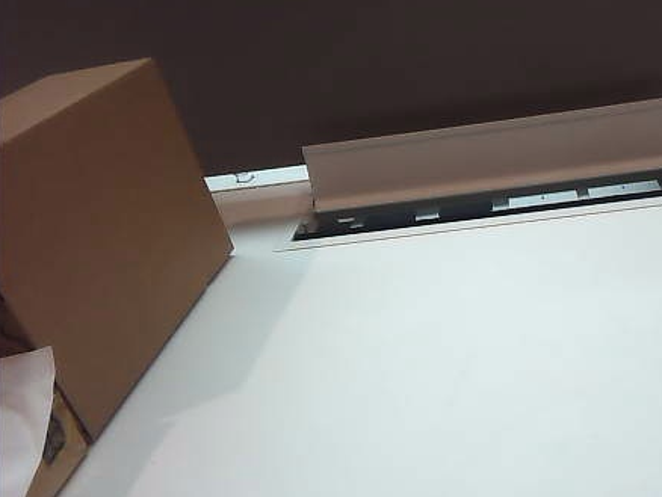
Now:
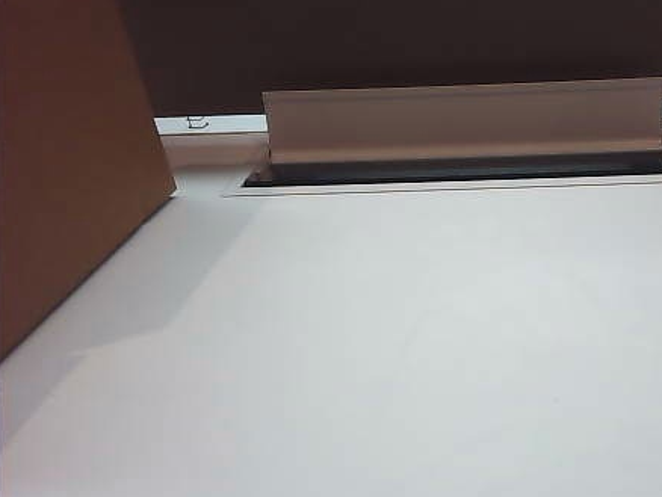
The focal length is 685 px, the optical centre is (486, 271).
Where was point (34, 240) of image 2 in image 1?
[118, 320]
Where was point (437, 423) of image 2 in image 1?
[489, 466]
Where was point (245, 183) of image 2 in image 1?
[295, 236]
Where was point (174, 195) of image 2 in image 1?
[232, 255]
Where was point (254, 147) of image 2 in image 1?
[300, 197]
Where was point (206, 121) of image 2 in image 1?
[252, 175]
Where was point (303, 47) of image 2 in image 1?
[335, 101]
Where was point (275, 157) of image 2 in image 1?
[320, 206]
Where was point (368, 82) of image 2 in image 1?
[397, 126]
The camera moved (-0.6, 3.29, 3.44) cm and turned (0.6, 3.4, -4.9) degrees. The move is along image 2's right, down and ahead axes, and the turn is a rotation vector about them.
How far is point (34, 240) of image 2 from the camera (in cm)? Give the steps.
Same point in image 1: (118, 320)
Lens distortion: small
Without the rotation = (118, 320) rotated by (-0.6, -3.4, 4.9) degrees = (60, 295)
Shift in y = 295 - 240 = 55 px
Pixels from centre = 295 - 271 = 24 px
Depth = (focal length × move down - pixels from centre × move ahead) / shift = (685 × 3.29 - 24 × 3.44) / 55 = (2253.65 - 82.56) / 55 = 2171.09 / 55 = 39.5 cm
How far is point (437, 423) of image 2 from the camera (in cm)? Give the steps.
Same point in image 1: (489, 466)
Lens distortion: small
Without the rotation = (489, 466) rotated by (-0.6, -3.4, 4.9) degrees = (431, 472)
Shift in y = 472 - 423 = 49 px
Pixels from centre = 472 - 271 = 201 px
Depth = (focal length × move down - pixels from centre × move ahead) / shift = (685 × 3.29 - 201 × 3.44) / 49 = (2253.65 - 691.44) / 49 = 1562.21 / 49 = 31.9 cm
